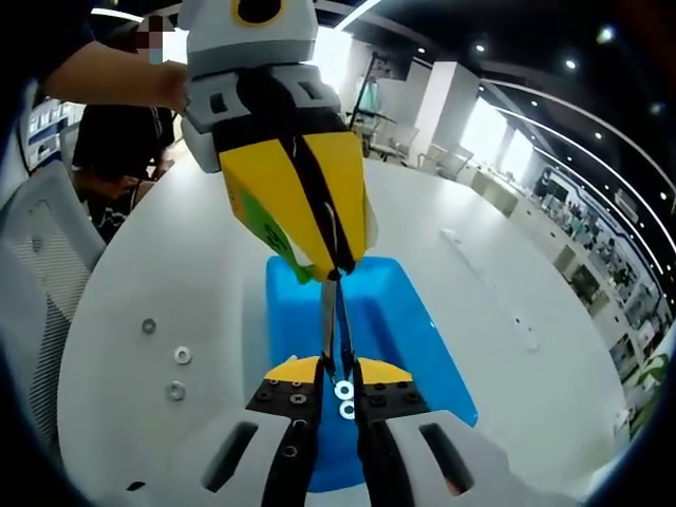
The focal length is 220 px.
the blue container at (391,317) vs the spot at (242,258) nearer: the blue container at (391,317)
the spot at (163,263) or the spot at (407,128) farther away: the spot at (407,128)
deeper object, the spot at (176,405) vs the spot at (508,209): the spot at (508,209)
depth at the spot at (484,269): 14in
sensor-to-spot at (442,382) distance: 5in
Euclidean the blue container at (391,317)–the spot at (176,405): 8in
